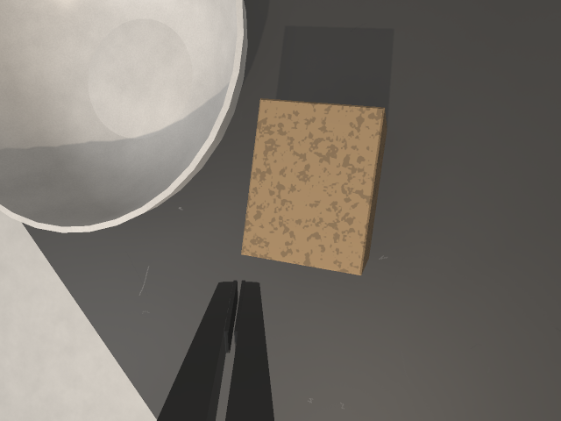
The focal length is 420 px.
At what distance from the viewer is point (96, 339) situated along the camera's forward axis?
1.184 metres

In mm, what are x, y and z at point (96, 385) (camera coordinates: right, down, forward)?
(-516, 491, 1188)

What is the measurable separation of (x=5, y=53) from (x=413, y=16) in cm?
24.2

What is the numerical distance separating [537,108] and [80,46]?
0.892 ft

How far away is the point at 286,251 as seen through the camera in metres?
0.188

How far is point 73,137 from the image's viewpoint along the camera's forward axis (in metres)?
0.271

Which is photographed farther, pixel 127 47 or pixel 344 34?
pixel 127 47

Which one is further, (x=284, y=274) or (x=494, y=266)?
(x=284, y=274)

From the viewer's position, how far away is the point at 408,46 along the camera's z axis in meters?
0.227

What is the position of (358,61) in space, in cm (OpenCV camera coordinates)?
(4.3, -8.2, 23.4)

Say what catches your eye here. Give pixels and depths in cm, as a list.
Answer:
- box [315, 183]: 18.4 cm
- bowl [111, 103]: 27.1 cm

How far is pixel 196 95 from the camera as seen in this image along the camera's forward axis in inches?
10.02

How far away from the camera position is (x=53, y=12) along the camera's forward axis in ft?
0.867

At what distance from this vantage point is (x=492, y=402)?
0.724ft

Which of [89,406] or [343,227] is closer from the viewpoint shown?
[343,227]

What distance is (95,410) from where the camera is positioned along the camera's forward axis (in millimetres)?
1191

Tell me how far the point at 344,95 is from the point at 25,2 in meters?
0.201

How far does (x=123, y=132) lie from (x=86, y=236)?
0.075 metres
